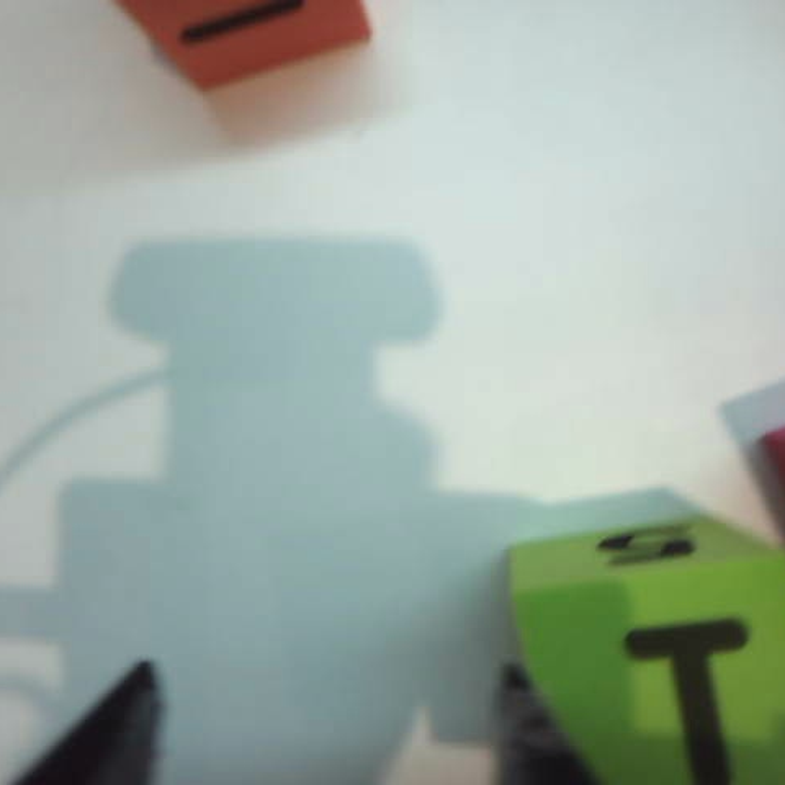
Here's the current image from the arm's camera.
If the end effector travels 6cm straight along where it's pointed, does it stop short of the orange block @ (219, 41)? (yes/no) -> Yes
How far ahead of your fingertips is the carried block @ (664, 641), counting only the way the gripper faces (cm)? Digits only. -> 3.0
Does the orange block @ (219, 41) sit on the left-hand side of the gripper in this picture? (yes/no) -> Yes
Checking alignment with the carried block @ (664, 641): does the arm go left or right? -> right
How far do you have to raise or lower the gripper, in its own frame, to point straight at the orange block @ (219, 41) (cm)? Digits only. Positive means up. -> 6.6
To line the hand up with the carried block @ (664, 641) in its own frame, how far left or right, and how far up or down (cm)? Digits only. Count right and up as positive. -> 5.6, -2.3
